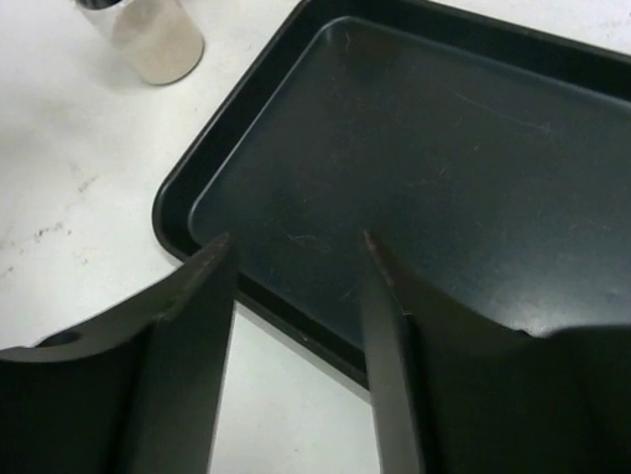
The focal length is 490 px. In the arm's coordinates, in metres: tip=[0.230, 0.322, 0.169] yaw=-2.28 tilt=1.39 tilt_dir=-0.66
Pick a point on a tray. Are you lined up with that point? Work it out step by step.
Tray: pixel (526, 163)
Where the gripper would land if lowered straight down: (375, 340)
Gap right in the image ≈ 0.100 m
Gap up in the image ≈ 0.097 m
Image right, in the arm's axes = (cos(yaw), sin(yaw)) = (cos(-2.28), sin(-2.28)) = (-0.651, -0.759)
Image up, in the arm's axes = (-sin(yaw), cos(yaw)) = (0.759, -0.651)
Move = gap right × image right + gap up × image up = 0.100 × (-0.651, -0.759) + 0.097 × (0.759, -0.651) = (0.009, -0.139) m
Target = tip + move = (0.230, 0.322) + (0.009, -0.139) = (0.239, 0.183) m
Length of the move = √(0.009² + (-0.139)²) = 0.139 m
Lined up (within 0.02 m)? 0.139 ≥ 0.02, so no
